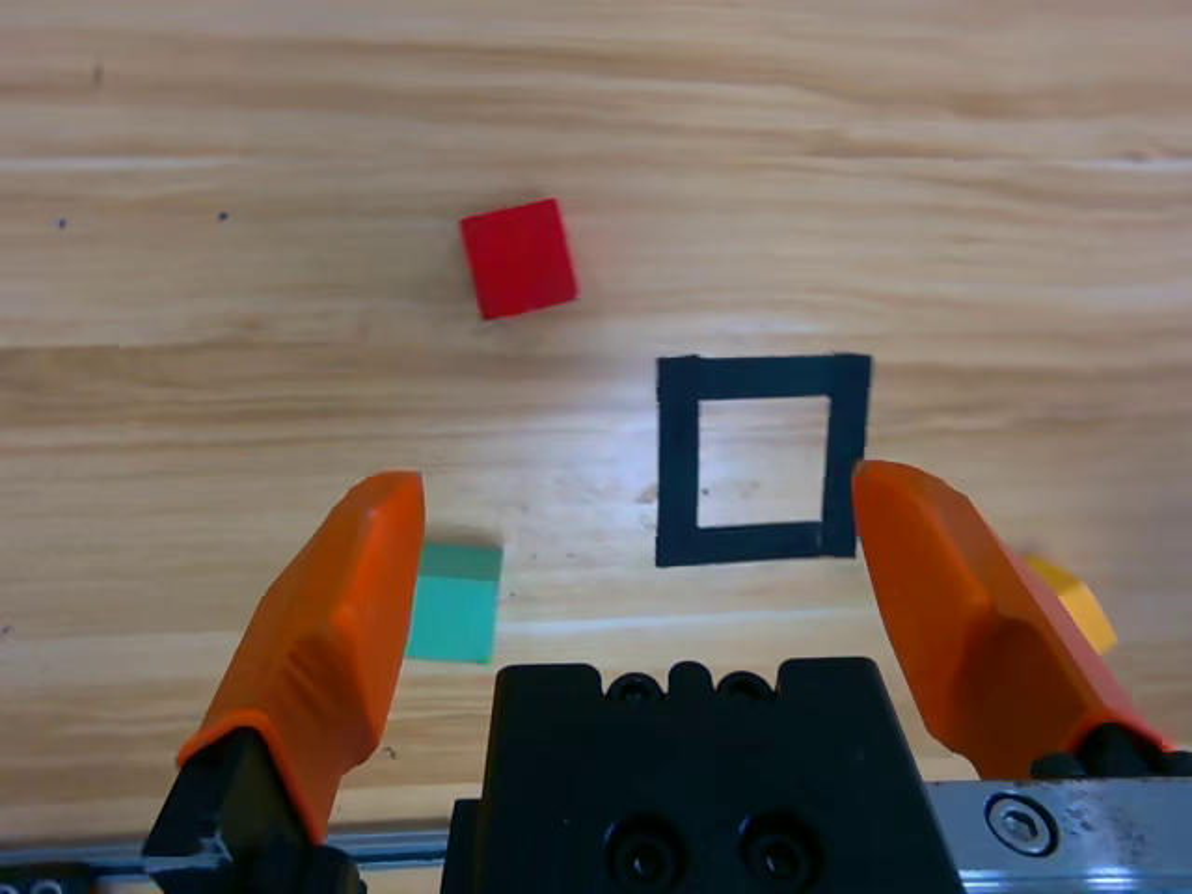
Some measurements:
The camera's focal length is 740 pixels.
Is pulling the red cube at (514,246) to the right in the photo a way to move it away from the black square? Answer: No.
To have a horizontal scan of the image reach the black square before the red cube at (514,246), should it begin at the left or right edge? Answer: Right.
